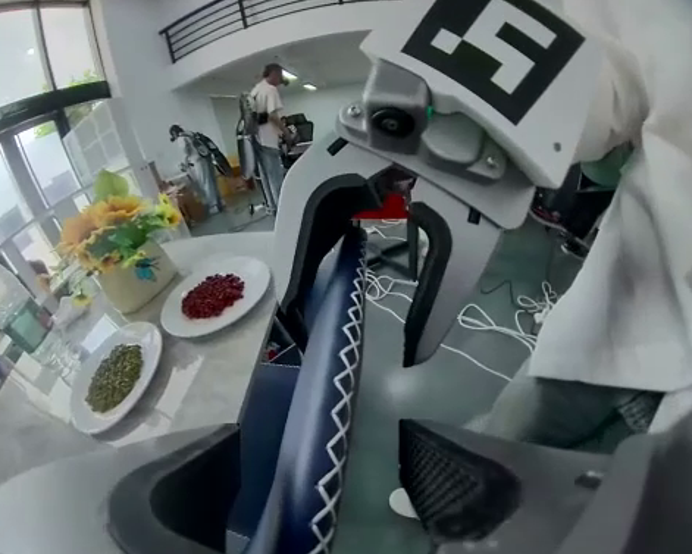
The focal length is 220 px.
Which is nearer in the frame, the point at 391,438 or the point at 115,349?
the point at 115,349

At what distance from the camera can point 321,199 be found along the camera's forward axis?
0.130 meters

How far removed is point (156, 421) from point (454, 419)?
1.028 metres

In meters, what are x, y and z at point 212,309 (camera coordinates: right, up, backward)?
(-0.154, -0.034, -0.227)

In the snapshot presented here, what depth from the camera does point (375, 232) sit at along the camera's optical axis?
1.913m

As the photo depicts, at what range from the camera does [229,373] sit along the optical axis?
0.170 meters

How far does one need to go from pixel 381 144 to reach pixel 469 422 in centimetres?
106.3

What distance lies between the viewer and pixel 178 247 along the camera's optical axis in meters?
0.432

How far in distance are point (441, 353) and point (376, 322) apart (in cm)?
37.7

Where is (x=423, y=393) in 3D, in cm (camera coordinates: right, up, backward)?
(35.9, -50.4, -88.7)

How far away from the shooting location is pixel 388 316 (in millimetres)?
1236

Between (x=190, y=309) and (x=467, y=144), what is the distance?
300mm

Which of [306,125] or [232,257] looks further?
[306,125]

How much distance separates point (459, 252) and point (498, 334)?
1.271 meters

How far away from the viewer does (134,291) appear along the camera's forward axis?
24.4 centimetres

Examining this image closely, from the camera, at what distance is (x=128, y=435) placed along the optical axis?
0.113 meters

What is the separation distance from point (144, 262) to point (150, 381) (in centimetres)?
15.2

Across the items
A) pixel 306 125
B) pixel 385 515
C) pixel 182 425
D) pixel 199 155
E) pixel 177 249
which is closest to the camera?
pixel 182 425

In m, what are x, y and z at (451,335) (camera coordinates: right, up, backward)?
(0.565, -0.296, -1.105)

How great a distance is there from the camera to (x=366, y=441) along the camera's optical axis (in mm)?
754

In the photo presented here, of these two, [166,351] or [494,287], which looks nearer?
[166,351]

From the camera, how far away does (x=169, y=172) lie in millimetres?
3021

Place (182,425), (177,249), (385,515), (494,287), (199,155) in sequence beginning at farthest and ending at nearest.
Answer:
(199,155) → (494,287) → (385,515) → (177,249) → (182,425)
